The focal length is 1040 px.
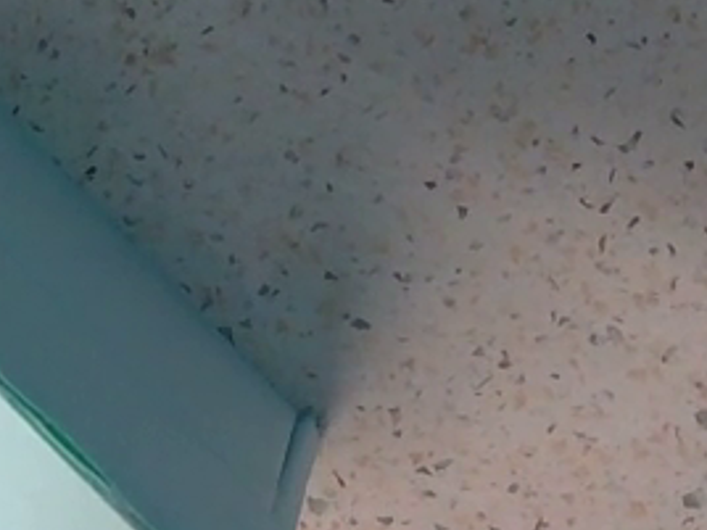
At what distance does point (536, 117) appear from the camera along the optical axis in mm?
218

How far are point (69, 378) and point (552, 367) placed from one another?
131 millimetres

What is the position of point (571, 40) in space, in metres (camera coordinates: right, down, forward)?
(0.044, -0.046, 0.219)

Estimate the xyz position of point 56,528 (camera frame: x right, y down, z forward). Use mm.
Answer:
(-32, 28, 106)

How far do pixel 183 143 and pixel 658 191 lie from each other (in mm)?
99

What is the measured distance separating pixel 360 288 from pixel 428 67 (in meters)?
0.048

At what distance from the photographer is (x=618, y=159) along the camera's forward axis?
0.218m

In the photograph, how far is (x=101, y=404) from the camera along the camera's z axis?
10.9 cm

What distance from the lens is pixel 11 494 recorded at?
0.107m

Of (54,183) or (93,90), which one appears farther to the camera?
(93,90)

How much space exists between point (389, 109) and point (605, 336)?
0.065 meters

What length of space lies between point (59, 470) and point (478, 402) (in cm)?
12.5

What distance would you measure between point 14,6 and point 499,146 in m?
0.106

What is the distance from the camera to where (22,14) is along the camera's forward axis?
0.216 metres

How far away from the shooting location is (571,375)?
21.7 cm

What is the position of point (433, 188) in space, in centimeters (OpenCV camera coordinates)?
(1.6, -1.6, 21.7)

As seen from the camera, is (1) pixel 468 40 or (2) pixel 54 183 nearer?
(2) pixel 54 183

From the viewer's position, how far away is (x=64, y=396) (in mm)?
101

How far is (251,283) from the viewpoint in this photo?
216mm

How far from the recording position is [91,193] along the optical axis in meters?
0.216
